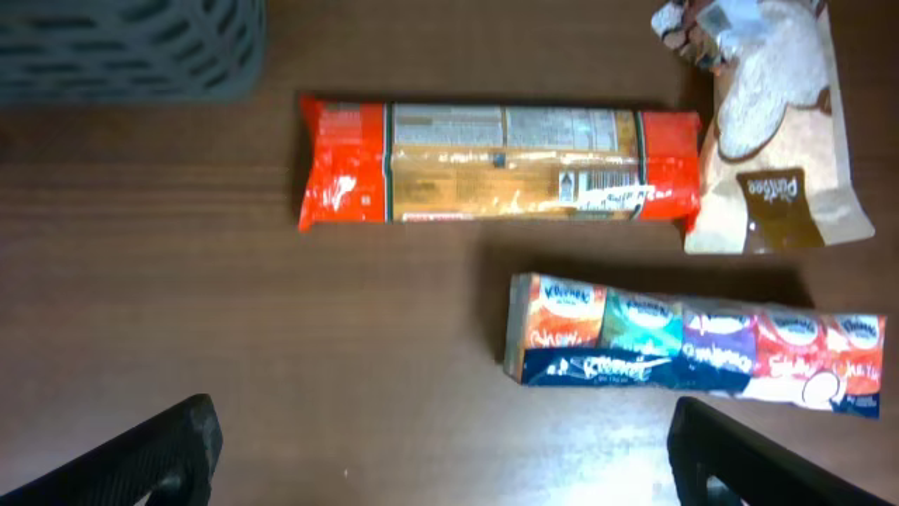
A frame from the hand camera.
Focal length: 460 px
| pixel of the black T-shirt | Black T-shirt not visible |
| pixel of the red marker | Not in this picture |
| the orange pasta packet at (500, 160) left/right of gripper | Right |
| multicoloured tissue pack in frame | Yes |
